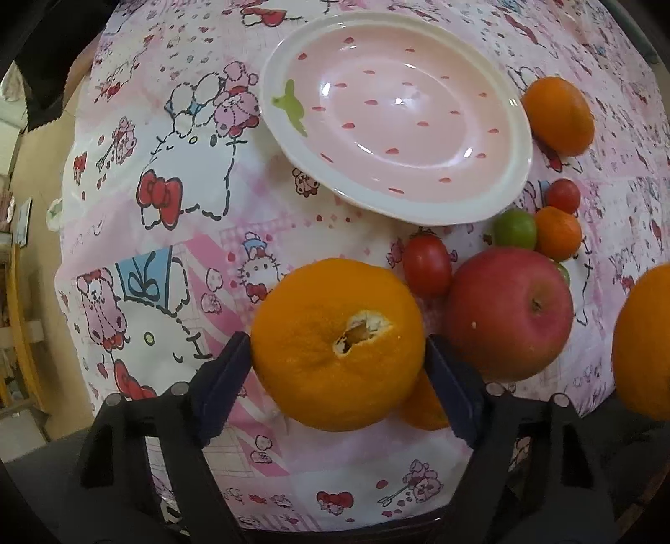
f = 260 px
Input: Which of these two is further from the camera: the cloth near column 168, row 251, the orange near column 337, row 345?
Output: cloth
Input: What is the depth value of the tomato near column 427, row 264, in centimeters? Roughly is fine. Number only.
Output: 14
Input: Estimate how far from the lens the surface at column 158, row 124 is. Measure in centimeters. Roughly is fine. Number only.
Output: 14
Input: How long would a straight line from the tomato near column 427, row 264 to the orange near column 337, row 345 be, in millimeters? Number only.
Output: 75
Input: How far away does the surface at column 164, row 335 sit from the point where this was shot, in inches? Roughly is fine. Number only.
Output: 5
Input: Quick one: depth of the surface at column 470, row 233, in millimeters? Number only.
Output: 158
